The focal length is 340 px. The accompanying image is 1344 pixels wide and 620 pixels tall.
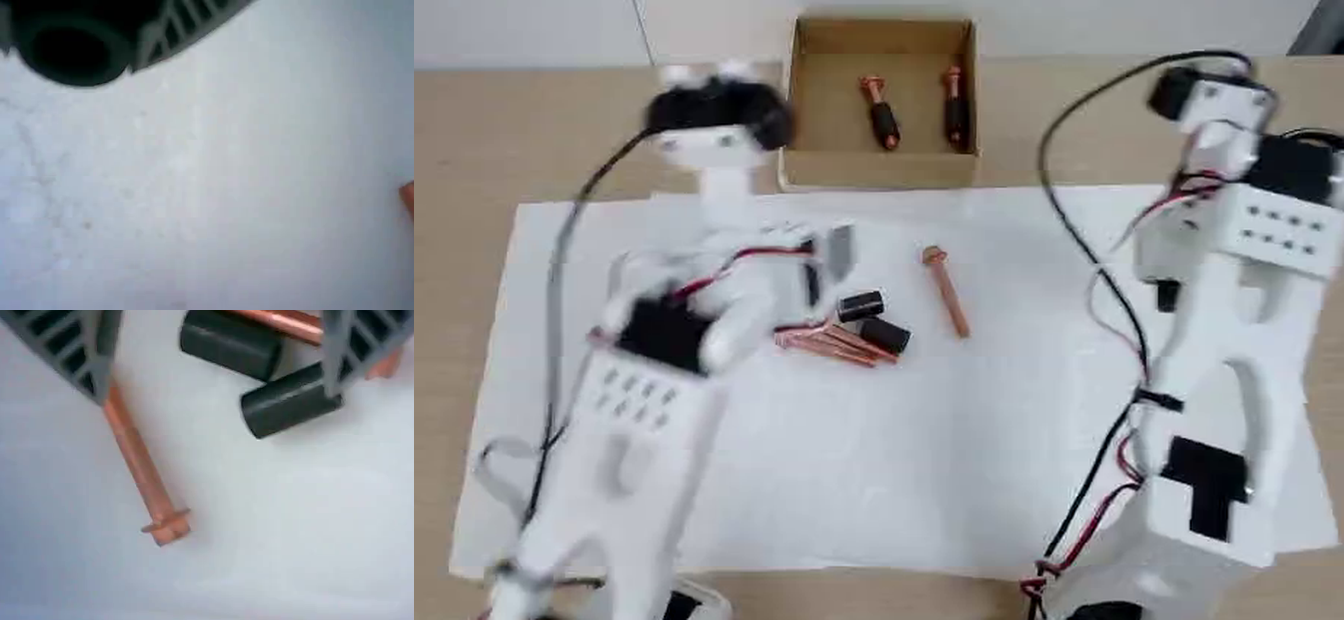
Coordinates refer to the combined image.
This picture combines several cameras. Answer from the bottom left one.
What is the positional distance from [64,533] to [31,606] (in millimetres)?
47

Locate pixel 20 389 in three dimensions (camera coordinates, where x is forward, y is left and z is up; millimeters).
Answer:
(217, 120, 49)

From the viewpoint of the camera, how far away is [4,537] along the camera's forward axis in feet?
0.695

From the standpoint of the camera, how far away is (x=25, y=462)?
8.48 inches

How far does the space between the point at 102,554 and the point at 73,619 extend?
1.64 inches

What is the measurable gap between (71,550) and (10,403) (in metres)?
0.101

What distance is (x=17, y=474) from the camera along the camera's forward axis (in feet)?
0.703

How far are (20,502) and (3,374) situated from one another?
0.271ft

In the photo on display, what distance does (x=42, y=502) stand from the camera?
216 millimetres

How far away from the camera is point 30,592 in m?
0.210

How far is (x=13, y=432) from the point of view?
215 mm

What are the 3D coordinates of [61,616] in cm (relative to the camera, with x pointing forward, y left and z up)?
(21.2, 9.0, -9.3)

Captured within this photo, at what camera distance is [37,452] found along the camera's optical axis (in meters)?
0.217

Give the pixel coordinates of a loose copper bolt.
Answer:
[145,475]

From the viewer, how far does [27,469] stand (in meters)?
0.215
